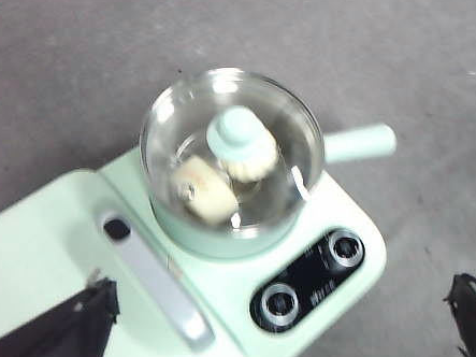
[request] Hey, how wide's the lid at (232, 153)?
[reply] Approximately 153 mm.
